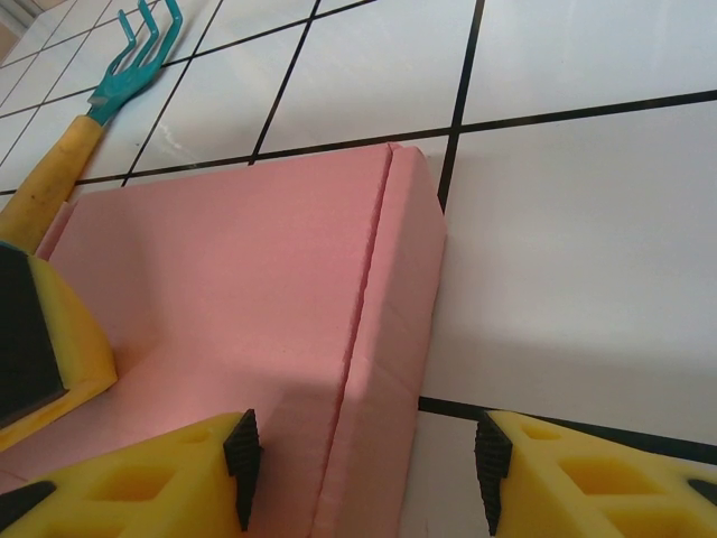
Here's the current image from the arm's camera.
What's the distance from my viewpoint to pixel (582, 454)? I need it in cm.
It's about 7.0cm away.
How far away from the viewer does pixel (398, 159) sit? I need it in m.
0.115m from the camera.
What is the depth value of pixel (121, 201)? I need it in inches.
The depth is 6.3in.
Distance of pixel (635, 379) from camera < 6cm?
nope
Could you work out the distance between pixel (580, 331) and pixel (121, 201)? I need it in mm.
My estimate is 157mm.
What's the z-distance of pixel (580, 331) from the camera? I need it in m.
Around 0.115m.
